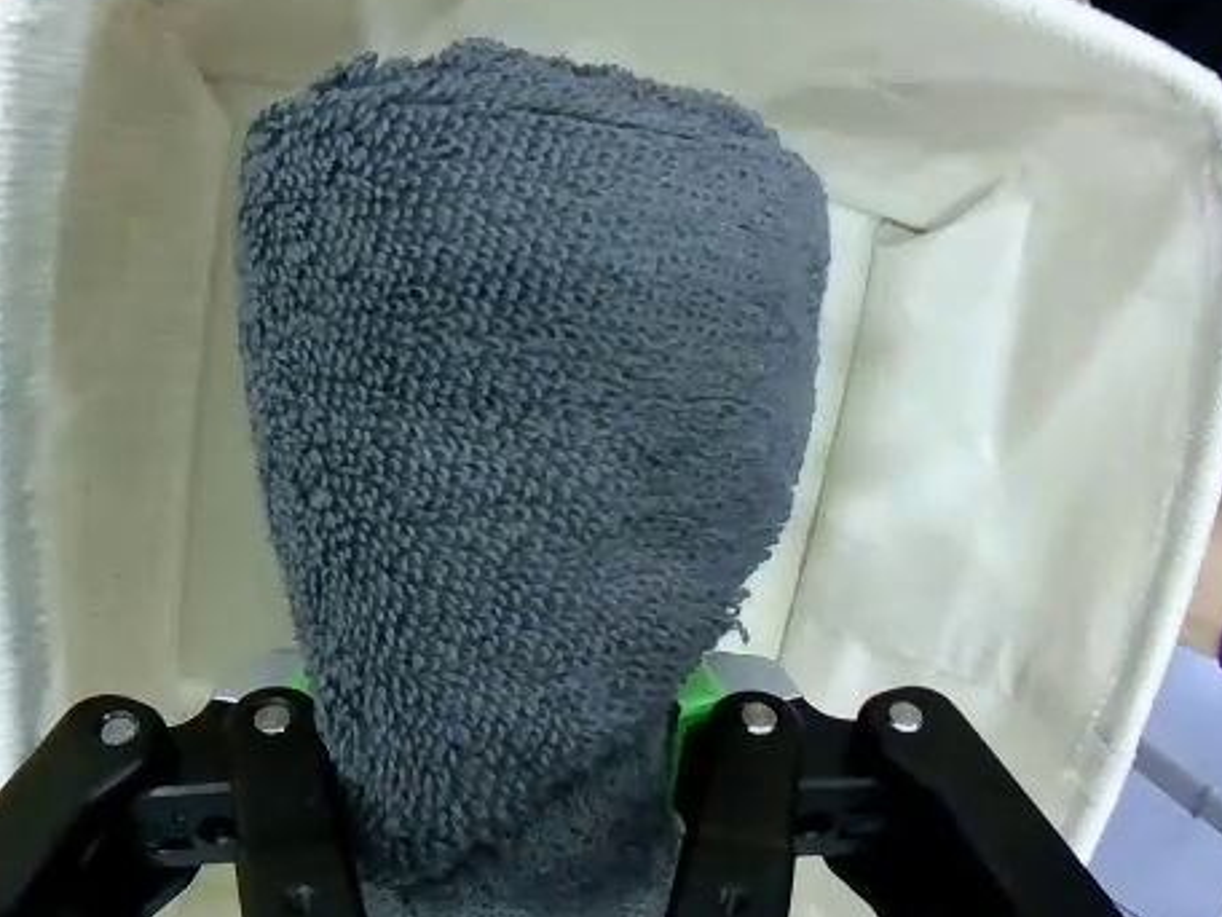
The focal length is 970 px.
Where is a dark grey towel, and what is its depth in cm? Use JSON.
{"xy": [534, 277], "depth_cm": 9.7}
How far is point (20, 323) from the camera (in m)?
0.112
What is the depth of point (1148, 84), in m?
0.147
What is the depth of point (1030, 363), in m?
0.224
